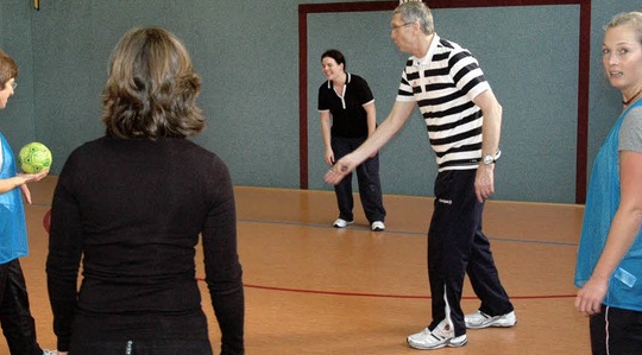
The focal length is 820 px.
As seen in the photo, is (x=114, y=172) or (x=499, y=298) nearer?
(x=114, y=172)

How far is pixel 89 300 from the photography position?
1741 millimetres

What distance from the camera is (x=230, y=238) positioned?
1791mm

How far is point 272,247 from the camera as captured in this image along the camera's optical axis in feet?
20.3

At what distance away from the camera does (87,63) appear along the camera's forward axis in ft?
32.8

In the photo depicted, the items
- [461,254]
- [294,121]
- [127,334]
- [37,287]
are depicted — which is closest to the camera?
[127,334]

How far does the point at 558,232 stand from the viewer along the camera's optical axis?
6696mm

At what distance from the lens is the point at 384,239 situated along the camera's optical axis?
642 centimetres

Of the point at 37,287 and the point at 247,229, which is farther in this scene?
the point at 247,229

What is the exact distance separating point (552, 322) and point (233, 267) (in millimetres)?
2927

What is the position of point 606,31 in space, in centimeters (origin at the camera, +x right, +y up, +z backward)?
(77, 39, -225)

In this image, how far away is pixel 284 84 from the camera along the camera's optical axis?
9120mm

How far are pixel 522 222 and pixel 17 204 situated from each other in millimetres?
4874

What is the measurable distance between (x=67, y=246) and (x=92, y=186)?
0.55 feet

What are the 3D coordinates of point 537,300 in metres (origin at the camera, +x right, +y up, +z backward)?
(1.23, -0.70, -4.70)

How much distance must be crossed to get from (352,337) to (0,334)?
1.80 m

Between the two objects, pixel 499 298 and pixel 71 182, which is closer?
pixel 71 182

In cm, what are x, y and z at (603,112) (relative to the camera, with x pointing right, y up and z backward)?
(270, 62, -797)

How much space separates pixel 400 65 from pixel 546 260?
343 centimetres

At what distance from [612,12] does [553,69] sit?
737mm

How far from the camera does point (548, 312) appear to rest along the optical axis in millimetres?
4486

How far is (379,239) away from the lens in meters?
6.42

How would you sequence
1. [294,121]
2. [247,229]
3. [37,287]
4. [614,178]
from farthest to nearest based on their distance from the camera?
[294,121] > [247,229] > [37,287] > [614,178]
